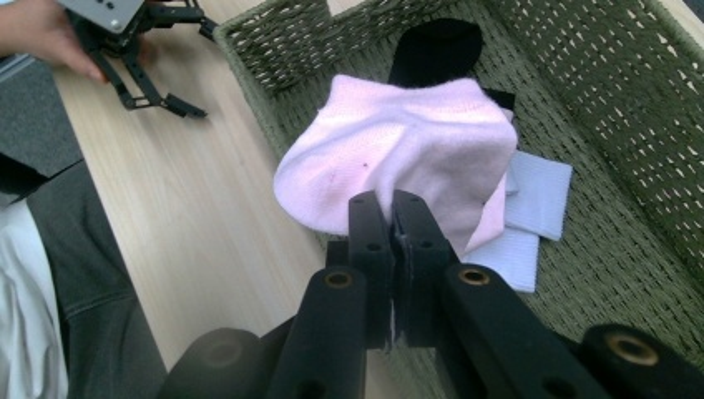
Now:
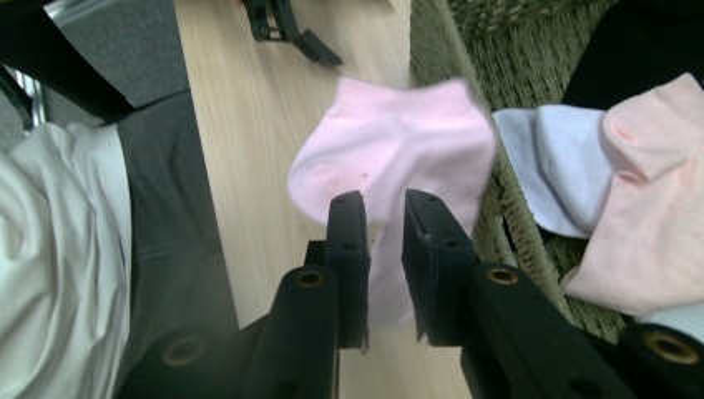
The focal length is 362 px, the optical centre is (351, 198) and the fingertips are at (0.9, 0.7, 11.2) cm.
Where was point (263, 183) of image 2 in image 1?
[160, 226]
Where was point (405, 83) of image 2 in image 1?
[257, 124]
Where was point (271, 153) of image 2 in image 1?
[163, 198]
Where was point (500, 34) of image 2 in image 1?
[327, 70]
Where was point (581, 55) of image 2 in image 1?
[389, 75]
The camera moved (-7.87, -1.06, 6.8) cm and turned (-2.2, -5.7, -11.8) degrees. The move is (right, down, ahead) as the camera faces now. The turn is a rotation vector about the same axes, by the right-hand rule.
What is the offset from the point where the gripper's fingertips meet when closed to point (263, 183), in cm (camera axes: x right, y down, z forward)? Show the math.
Match in image 1: (160, 226)
Lens distortion: small
With the camera's turn undone = (160, 226) rotated by (2.2, 5.7, 11.8) degrees = (204, 177)
Parallax in x = 204 − 263 = -59 px
Pixels from centre = 204 − 351 = -147 px
Depth = (focal length × move right − pixels from centre × move ahead) ÷ parallax = (362 × (-7.87) − (-147) × 6.8) ÷ (-59) = (-2848.94 − (-999.6)) ÷ (-59) = -1849.34 ÷ (-59) = 31.3 cm
Right of the camera = (x − centre x) × depth ÷ focal length = (263 − 351) × 31.3 ÷ 362 = -7.6 cm
Down from the camera = (y − centre y) × depth ÷ focal length = (183 − 198) × 31.3 ÷ 362 = -1.3 cm
Offset = (right, down, depth) − fingertips = (-7.6, -1.3, 31.3) − (0.9, 0.7, 11.2) = (-8.5, -2.0, 20.1) cm
Between the fingers? no
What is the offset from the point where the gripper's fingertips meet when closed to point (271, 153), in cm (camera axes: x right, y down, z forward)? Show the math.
Match in image 1: (163, 198)
Lens distortion: small
With the camera's turn undone = (163, 198) rotated by (2.2, 5.7, 11.8) degrees = (211, 151)
Parallax in x = 211 − 271 = -60 px
Pixels from centre = 211 − 351 = -140 px
Depth = (focal length × move right − pixels from centre × move ahead) ÷ parallax = (362 × (-7.87) − (-140) × 6.8) ÷ (-60) = (-2848.94 − (-952)) ÷ (-60) = -1896.94 ÷ (-60) = 31.6 cm
Right of the camera = (x − centre x) × depth ÷ focal length = (271 − 351) × 31.6 ÷ 362 = -7.0 cm
Down from the camera = (y − centre y) × depth ÷ focal length = (153 − 198) × 31.6 ÷ 362 = -3.9 cm
Offset = (right, down, depth) − fingertips = (-7.0, -3.9, 31.6) − (0.9, 0.7, 11.2) = (-7.9, -4.6, 20.4) cm
Between the fingers? no
